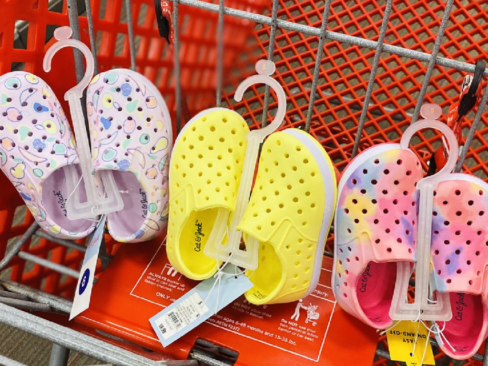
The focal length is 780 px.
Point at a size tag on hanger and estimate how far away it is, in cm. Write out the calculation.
Location: (87, 271)
Opposite edges: (72, 318), (104, 215)
Apparent size = sqrt((104 - 72)^2 + (318 - 215)^2) = 108 px
Physical size ≈ 8.2 cm
Distance = focal length * physical size / apparent size = 780 * 8.2 / 108 = 59.2 cm
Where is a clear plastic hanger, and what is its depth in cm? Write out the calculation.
Location: (424, 232)
Opposite edges: (417, 319), (434, 105)
Apparent size = sqrt((434 - 417)^2 + (319 - 105)^2) = 215 px
Physical size ≈ 15.3 cm
Distance = focal length * physical size / apparent size = 780 * 15.3 / 215 = 55.5 cm
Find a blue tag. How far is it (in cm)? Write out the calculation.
Location: (199, 304)
Opposite edges: (156, 333), (244, 275)
Apparent size = sqrt((244 - 156)^2 + (333 - 275)^2) = 105 px
Physical size ≈ 8.0 cm
Distance = focal length * physical size / apparent size = 780 * 8.0 / 105 = 59.4 cm
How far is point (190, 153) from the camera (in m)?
0.577
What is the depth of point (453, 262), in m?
0.546
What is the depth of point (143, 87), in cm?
60.1
